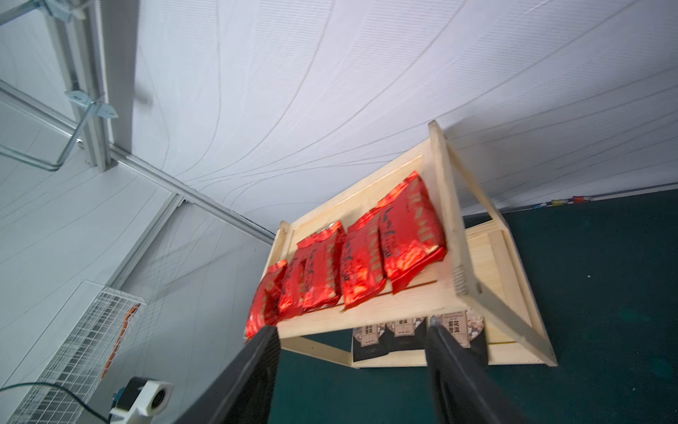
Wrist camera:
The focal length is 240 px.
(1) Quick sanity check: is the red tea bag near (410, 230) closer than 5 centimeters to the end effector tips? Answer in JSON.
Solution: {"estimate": false}
